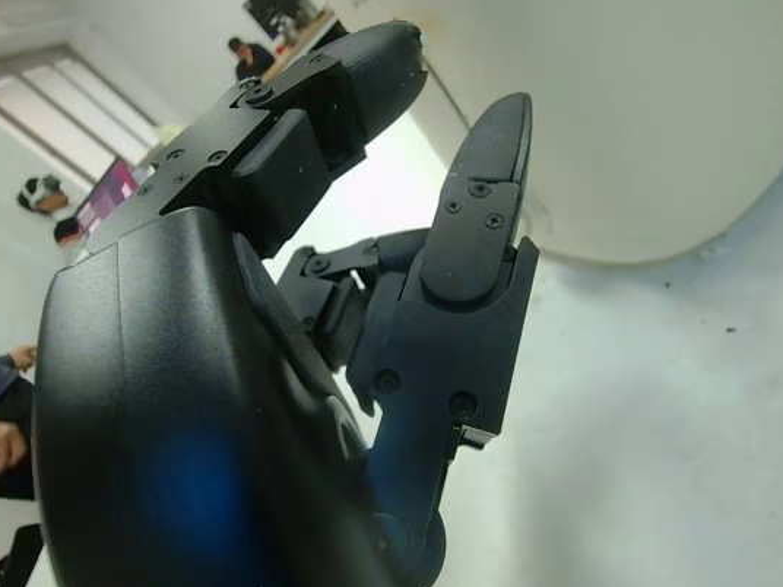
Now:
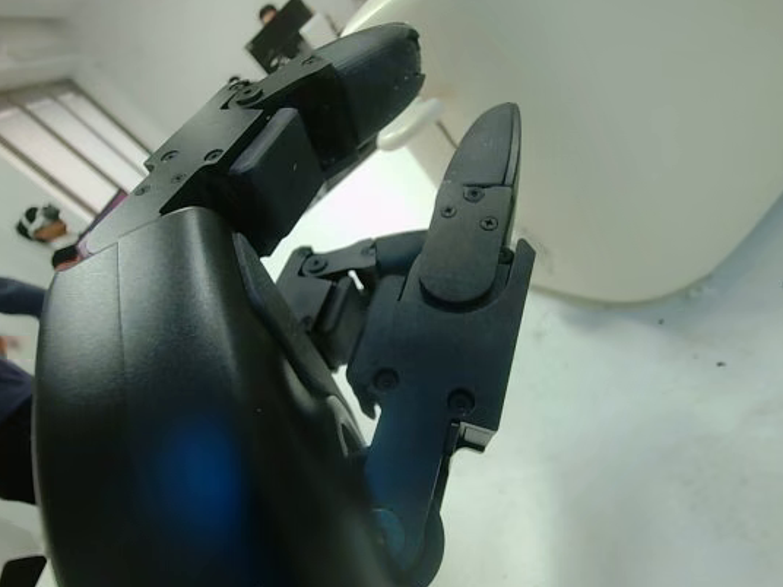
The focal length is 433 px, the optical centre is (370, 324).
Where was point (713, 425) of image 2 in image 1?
[719, 396]
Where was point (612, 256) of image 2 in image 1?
[616, 213]
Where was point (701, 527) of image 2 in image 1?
[701, 505]
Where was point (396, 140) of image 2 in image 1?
hidden
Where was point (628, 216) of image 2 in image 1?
[635, 168]
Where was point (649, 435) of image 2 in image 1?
[649, 406]
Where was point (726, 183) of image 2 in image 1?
[745, 129]
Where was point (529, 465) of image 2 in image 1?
[521, 437]
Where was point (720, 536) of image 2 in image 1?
[722, 514]
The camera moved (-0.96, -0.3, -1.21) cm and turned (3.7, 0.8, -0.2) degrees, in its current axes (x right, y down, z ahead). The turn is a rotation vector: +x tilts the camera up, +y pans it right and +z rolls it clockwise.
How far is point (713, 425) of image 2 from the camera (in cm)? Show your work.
Match in image 1: (719, 396)
Lens distortion: small
With the camera's turn undone = (719, 396) rotated by (-3.7, -0.8, 0.2) degrees = (713, 425)
Disparity in x = 713 - 713 = 0 px, too small to triangulate
Depth by eye ≈ 15.2 cm
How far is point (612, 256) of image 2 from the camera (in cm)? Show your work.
Match in image 1: (616, 213)
Lens distortion: small
With the camera's turn undone = (616, 213) rotated by (-3.7, -0.8, 0.2) degrees = (605, 244)
Disparity in y = 244 - 256 = -12 px
Pixels from centre = 244 - 324 = -80 px
Depth = (focal length · move down - pixels from centre · move ahead) / disparity = (433 · (-0.3) - (-80) · (-1.21)) / (-12) = (-129.9 - 96.8) / (-12) = -226.7 / (-12) = 18.9 cm
